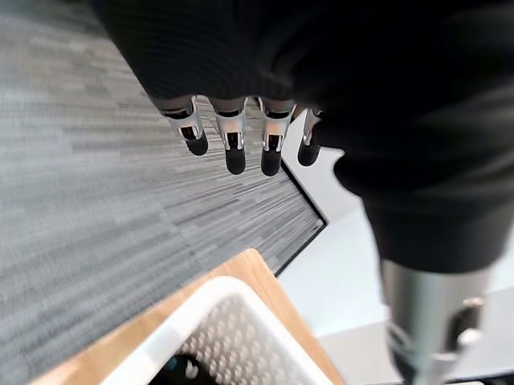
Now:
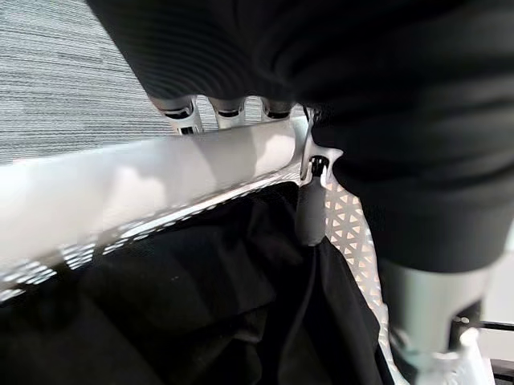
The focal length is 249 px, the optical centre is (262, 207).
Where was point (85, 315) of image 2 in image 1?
out of view
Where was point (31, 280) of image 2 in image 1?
out of view
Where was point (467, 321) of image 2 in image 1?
on the gripper
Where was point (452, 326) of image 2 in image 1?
on the gripper
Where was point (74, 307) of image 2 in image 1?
out of view
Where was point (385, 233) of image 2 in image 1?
on the gripper
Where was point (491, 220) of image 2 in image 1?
on the gripper
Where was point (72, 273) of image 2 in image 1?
out of view
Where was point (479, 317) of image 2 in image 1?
on the gripper
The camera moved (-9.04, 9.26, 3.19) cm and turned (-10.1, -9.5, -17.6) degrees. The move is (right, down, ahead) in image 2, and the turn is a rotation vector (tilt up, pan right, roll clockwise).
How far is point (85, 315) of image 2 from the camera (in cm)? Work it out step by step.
Match in image 1: out of view, so can't triangulate
Depth by eye ≈ 12.5 cm
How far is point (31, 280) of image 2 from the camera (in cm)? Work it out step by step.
Match in image 1: out of view, so can't triangulate
Depth by eye ≈ 10.3 cm
